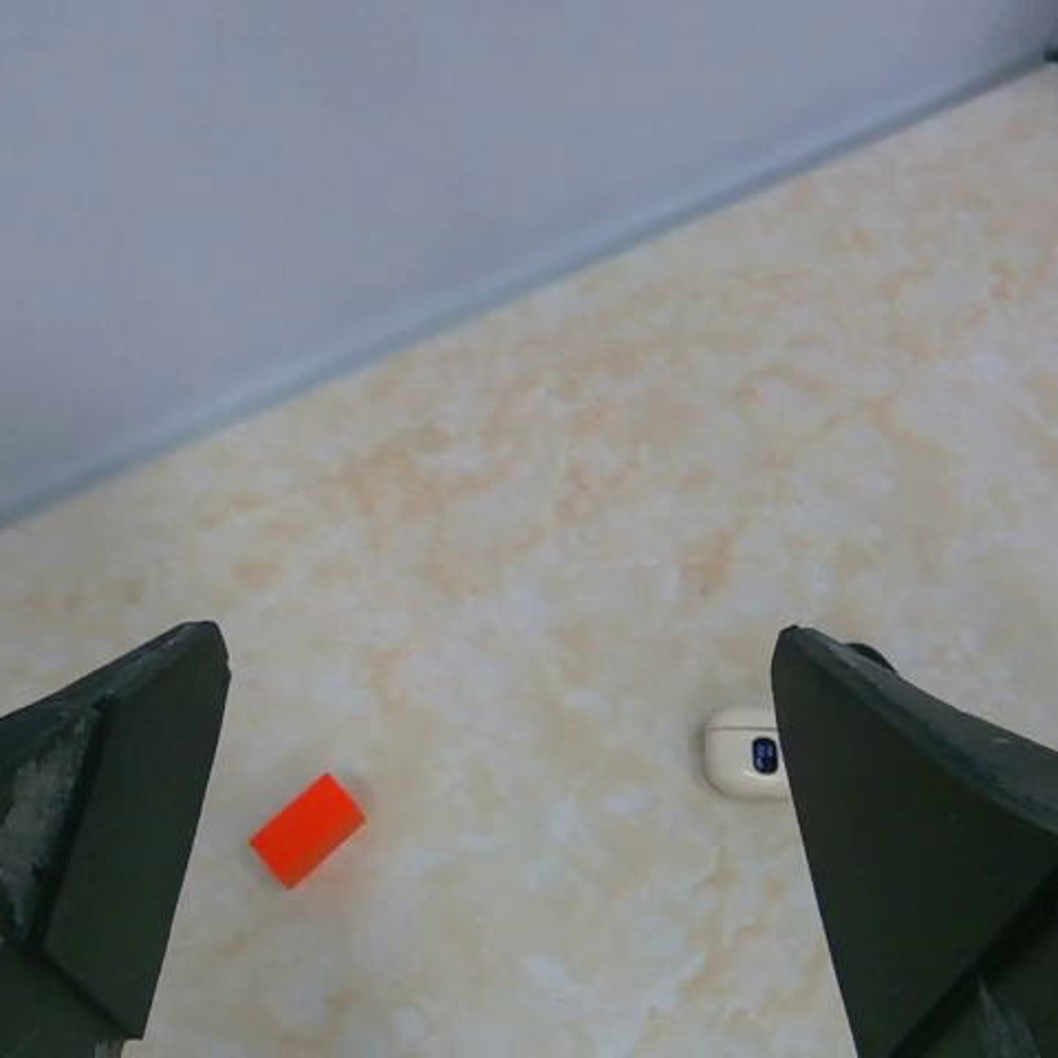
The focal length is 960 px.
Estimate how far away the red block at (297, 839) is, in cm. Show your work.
Physical size ≈ 4.9 cm
Edges: (269, 865), (347, 794)
Size in pixels = sqrt((347 - 269)^2 + (865 - 794)^2) = 105 px
Distance = focal length * physical size / size in pixels = 960 * 4.9 / 105 = 44.8 cm
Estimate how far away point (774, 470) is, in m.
0.587
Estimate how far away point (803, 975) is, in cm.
42.9
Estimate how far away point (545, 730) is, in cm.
50.5
